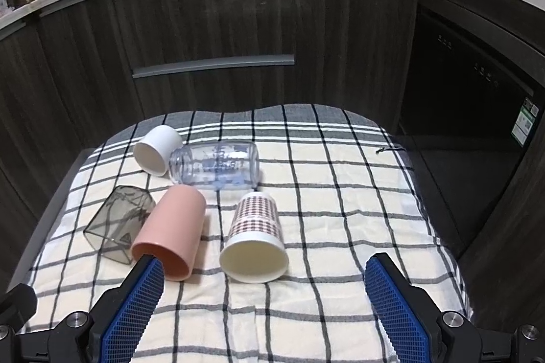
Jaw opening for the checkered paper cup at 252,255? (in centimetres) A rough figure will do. 6
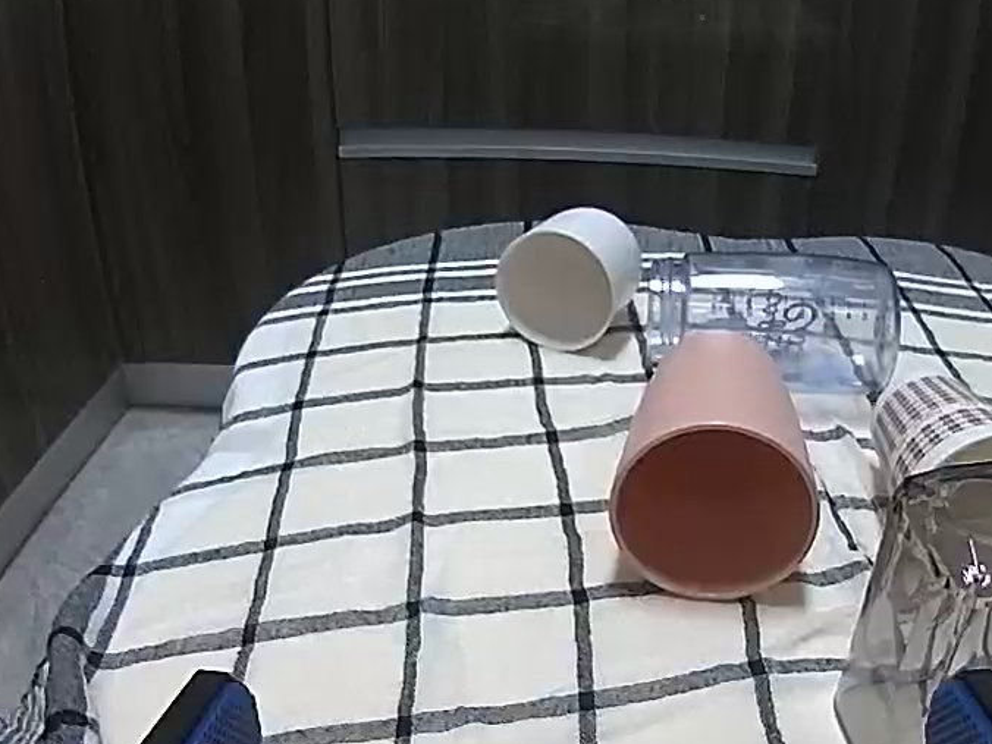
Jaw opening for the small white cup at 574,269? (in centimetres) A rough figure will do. 7
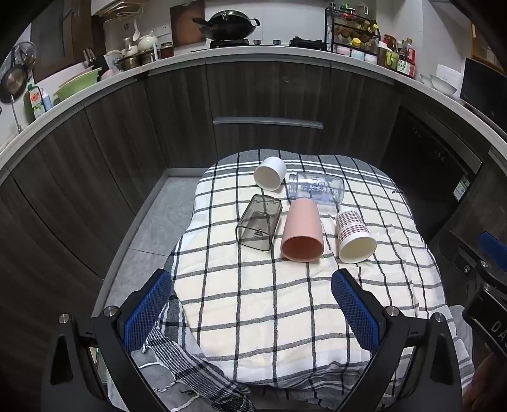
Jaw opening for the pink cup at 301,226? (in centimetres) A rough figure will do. 7
